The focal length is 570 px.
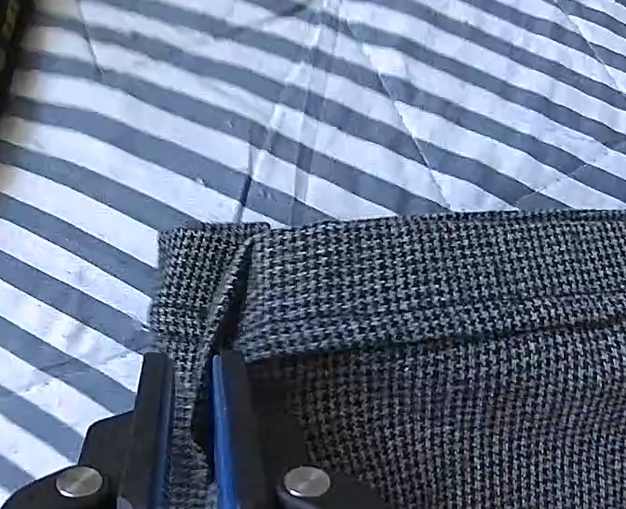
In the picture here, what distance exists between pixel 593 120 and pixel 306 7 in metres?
0.136

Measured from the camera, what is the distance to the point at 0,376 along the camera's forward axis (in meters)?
0.190

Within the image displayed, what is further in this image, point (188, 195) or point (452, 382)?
point (188, 195)

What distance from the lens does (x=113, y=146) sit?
0.721 ft

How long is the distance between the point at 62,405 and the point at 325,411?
101mm

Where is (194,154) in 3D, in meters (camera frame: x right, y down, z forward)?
(-0.045, -0.039, 0.219)

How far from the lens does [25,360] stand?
0.192 meters

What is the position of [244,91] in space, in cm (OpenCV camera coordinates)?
(-2.7, -6.6, 22.8)

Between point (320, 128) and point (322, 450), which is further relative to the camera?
point (320, 128)

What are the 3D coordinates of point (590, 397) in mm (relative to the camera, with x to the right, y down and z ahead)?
(83, 41, 152)

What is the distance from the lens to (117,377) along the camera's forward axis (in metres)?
0.191

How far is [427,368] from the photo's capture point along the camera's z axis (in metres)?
0.146

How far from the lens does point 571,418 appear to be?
150mm

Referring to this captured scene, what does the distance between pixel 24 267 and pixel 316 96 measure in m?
0.134

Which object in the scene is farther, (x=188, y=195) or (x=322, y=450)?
(x=188, y=195)

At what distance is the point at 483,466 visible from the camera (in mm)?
147

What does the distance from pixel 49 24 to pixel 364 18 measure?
0.149 metres

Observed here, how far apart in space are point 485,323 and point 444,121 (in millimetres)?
104

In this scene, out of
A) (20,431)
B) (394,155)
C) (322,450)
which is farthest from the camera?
(394,155)

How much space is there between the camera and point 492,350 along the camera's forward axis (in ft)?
0.483

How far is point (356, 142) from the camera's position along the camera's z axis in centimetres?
22.1

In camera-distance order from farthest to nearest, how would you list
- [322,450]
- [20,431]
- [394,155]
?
[394,155], [20,431], [322,450]

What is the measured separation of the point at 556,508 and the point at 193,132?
0.610 ft
